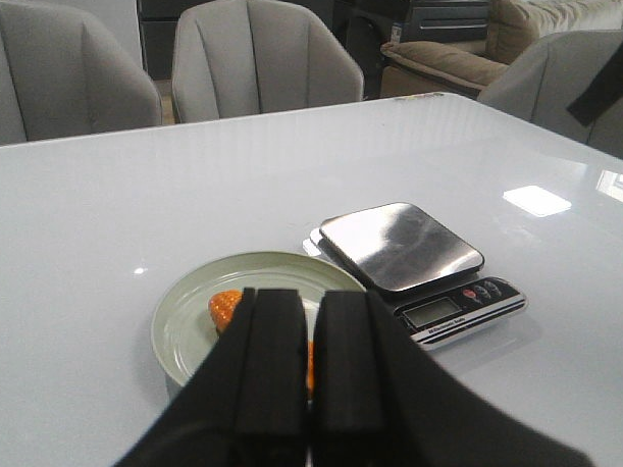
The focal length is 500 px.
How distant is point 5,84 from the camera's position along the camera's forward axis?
1000 millimetres

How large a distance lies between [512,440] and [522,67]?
1.207 m

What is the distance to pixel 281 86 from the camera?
1269mm

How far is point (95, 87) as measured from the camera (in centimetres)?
103.4

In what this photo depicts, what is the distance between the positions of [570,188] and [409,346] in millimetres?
776

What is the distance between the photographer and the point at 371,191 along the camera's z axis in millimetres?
723

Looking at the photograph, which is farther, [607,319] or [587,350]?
[607,319]

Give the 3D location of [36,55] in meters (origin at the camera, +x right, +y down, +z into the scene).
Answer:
(-0.558, -0.361, 1.005)

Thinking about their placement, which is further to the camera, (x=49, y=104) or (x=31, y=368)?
(x=49, y=104)

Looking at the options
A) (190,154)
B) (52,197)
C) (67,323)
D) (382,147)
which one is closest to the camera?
(67,323)

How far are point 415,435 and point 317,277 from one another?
0.449 metres

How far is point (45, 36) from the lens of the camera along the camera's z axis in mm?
1001

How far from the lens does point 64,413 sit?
0.387 meters

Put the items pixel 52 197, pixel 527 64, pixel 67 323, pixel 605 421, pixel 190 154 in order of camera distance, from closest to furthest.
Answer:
pixel 605 421, pixel 67 323, pixel 52 197, pixel 190 154, pixel 527 64

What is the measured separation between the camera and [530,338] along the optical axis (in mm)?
485

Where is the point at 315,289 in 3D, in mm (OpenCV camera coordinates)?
(4, 56, 510)

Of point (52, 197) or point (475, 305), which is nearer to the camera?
point (475, 305)

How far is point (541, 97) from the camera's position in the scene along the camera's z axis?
1.137m

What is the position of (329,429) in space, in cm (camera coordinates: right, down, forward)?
(0.3, 2.9, 7.6)

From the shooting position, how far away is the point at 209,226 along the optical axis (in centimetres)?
61.9

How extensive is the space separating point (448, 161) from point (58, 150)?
2.046ft

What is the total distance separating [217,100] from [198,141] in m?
0.387

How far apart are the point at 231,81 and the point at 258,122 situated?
336mm
